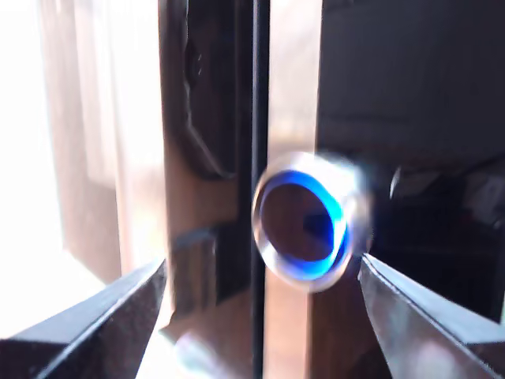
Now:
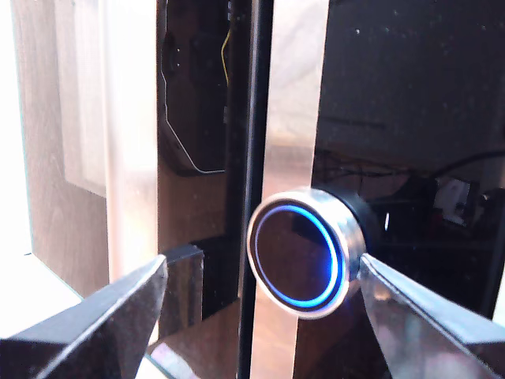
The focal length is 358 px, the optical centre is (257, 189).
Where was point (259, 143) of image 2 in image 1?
[263, 118]
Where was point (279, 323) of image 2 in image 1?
[289, 302]
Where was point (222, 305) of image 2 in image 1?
[234, 289]
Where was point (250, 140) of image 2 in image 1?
[254, 116]
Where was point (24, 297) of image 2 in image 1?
[54, 293]
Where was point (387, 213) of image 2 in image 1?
[393, 177]
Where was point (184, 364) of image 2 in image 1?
[201, 352]
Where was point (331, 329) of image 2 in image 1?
[341, 306]
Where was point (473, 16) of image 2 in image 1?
out of view
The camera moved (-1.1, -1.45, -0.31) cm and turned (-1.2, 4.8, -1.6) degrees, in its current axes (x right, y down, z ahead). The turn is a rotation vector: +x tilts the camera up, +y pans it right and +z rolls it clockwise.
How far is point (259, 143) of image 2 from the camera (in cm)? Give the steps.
Same point in image 1: (263, 118)
Lens distortion: small
With the camera's turn undone = (263, 118) rotated by (1.2, -4.8, 1.6) degrees = (235, 110)
Disparity in y = 110 − 143 = -33 px
Pixels from centre = 110 − 189 = -79 px
Depth = (focal length × move down − pixels from centre × move ahead) / disparity = (358 × (-1.45) − (-79) × (-0.31)) / (-33) = (-519.1 − 24.49) / (-33) = -543.59 / (-33) = 16.5 cm
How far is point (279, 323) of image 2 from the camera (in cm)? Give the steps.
Same point in image 1: (289, 302)
Lens distortion: small
With the camera's turn undone = (289, 302) rotated by (1.2, -4.8, 1.6) degrees = (256, 294)
Disparity in y = 294 − 323 = -29 px
Pixels from centre = 294 − 189 = 105 px
Depth = (focal length × move down − pixels from centre × move ahead) / disparity = (358 × (-1.45) − 105 × (-0.31)) / (-29) = (-519.1 − (-32.55)) / (-29) = -486.55 / (-29) = 16.8 cm
